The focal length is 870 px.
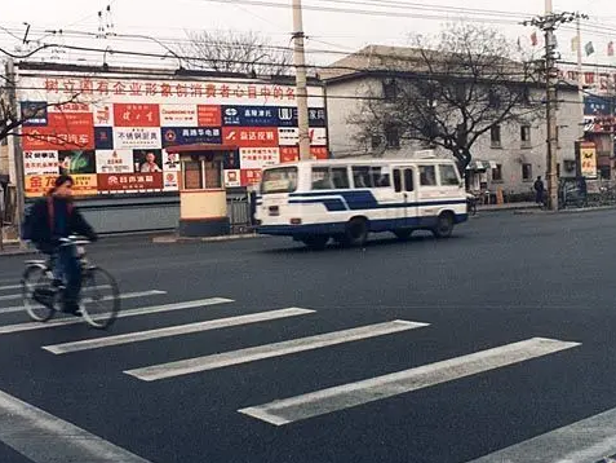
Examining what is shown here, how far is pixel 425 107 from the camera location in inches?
1789

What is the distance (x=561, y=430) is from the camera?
5.45 metres

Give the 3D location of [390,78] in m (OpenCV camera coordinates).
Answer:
(4.41, -8.18, 46.85)

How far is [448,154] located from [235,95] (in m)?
16.0

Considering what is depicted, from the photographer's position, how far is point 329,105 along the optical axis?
53.8 meters

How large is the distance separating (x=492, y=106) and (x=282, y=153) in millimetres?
11930

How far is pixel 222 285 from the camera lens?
14139 millimetres

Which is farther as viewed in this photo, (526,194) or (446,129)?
(526,194)

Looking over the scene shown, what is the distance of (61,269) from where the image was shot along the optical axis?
1016cm

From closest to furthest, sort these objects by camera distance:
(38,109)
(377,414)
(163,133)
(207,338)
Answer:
(377,414)
(207,338)
(38,109)
(163,133)

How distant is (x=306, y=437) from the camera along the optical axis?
5.47 metres

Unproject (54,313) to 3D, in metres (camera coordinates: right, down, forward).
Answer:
(-3.22, 1.04, 10.98)

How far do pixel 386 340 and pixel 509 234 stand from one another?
1651cm

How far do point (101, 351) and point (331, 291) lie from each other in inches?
188

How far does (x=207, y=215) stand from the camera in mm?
29993

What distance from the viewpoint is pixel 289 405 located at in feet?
20.6

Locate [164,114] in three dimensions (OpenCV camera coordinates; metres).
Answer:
(-6.52, -5.32, 39.48)

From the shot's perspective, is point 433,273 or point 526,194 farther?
point 526,194

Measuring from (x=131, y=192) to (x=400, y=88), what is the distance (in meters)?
15.9

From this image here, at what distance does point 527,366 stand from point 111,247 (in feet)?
74.0

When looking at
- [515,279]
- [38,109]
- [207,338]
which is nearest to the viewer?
[207,338]

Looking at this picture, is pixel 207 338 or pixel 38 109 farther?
pixel 38 109

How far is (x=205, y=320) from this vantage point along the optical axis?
10.4 metres
